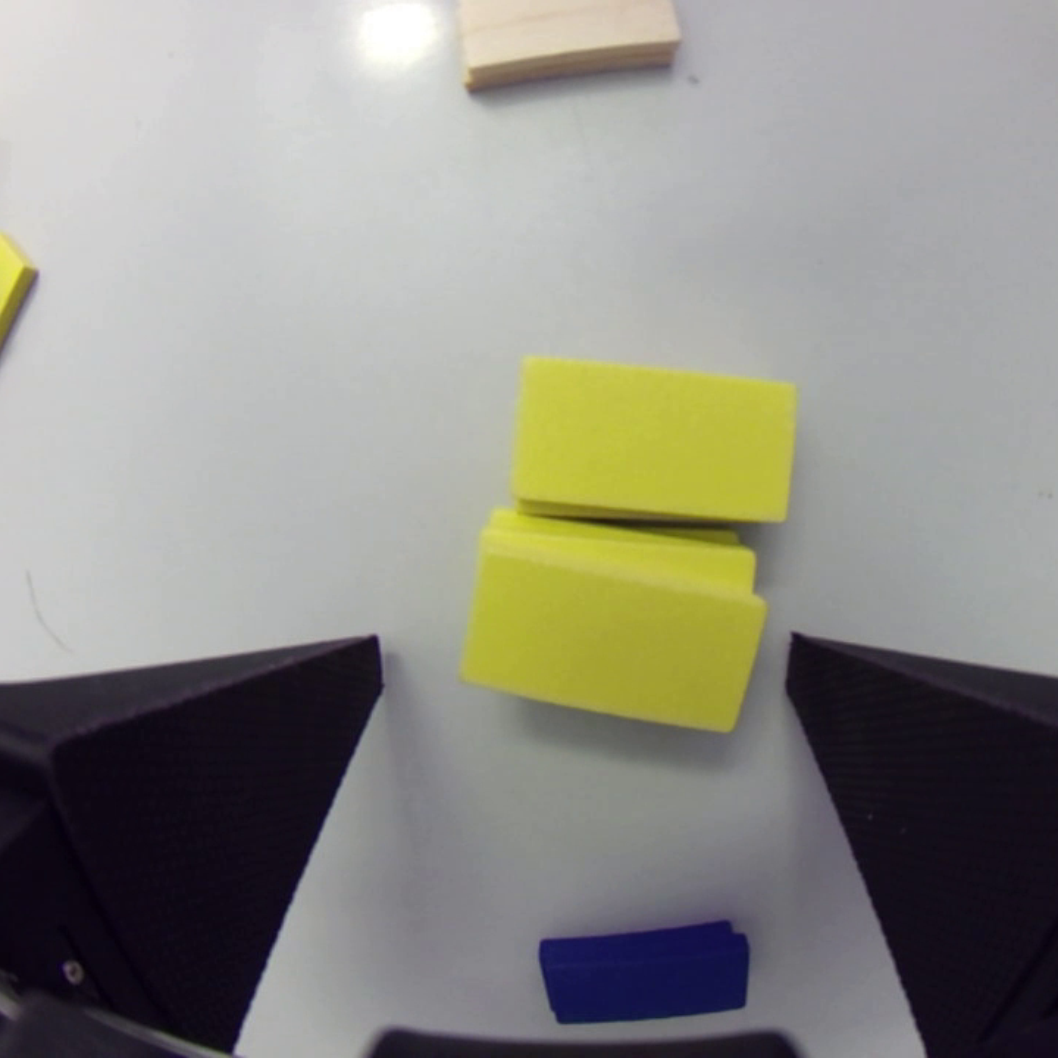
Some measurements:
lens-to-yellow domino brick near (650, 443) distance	4 in
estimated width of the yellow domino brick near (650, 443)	1 in
